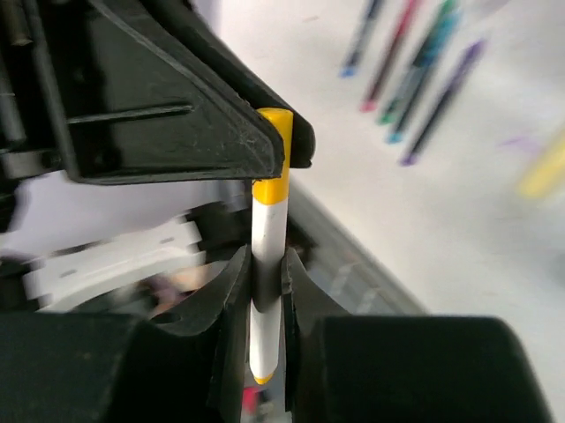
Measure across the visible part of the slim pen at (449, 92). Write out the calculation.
Actual size ≈ 11.4 cm
Edge pixels: (406, 165), (480, 41)
Size in the image = √((480 - 406)² + (165 - 41)²) = 144 px
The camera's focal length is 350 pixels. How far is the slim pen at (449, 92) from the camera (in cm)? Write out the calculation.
Distance from the camera = focal length × actual size / size in the image = 350 × 11.4 / 144 = 27.7 cm
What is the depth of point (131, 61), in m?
0.11
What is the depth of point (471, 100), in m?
0.27
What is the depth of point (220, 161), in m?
0.11
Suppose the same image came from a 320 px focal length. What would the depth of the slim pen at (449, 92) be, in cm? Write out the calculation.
Distance from the camera = focal length × actual size / size in the image = 320 × 11.4 / 144 = 25.3 cm
